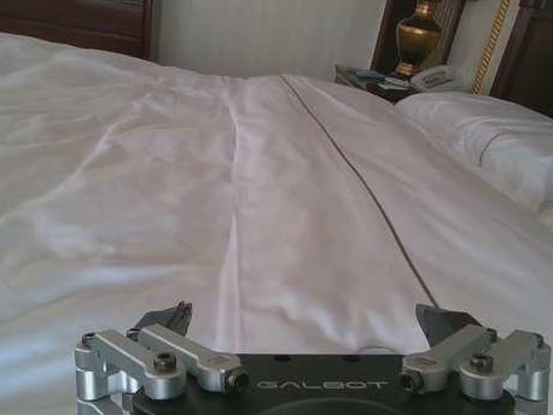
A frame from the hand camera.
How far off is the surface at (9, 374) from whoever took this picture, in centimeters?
around 35.0 centimeters
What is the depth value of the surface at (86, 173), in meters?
around 0.668 meters
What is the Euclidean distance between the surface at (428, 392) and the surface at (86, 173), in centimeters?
around 63.3 centimeters
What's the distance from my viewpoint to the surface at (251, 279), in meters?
around 0.455 meters
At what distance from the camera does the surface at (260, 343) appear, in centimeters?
around 38.1 centimeters
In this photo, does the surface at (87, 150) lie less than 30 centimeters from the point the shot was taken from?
nope
